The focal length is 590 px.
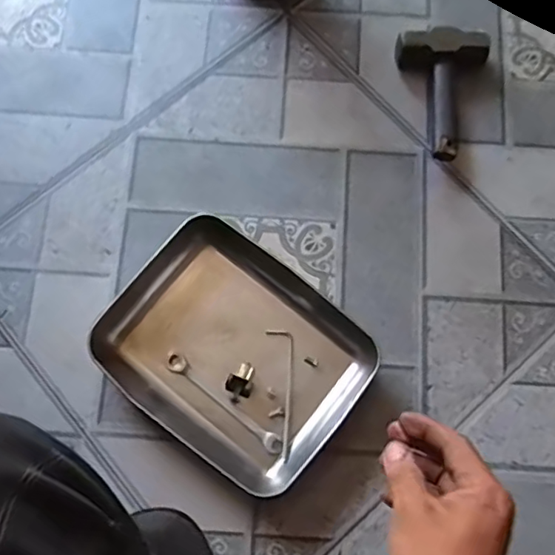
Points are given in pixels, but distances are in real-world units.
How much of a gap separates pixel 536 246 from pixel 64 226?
0.54 meters

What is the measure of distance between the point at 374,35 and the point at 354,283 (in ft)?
1.07

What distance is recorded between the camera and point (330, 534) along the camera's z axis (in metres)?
0.59

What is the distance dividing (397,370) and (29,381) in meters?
0.39

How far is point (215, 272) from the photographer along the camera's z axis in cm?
65.6

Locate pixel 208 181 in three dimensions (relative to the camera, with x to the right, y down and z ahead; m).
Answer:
(-0.081, -0.112, 0.690)

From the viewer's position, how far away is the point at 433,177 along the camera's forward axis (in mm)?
693

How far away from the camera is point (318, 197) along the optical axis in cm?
68.9

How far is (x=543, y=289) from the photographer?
66.3 cm

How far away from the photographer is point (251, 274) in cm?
65.9

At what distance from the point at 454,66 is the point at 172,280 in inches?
16.60

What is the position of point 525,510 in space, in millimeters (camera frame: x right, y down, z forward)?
(252, 237, 601)

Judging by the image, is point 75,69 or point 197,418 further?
point 75,69

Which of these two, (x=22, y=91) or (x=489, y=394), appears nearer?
(x=489, y=394)

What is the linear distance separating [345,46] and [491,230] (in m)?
0.29

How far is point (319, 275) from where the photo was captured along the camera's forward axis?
66.2cm

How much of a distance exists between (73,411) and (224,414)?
15.8 centimetres

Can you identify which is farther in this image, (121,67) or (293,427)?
(121,67)

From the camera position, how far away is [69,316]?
646 mm

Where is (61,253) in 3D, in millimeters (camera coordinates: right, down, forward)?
(-243, -27, 665)

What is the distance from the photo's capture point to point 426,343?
0.64 metres
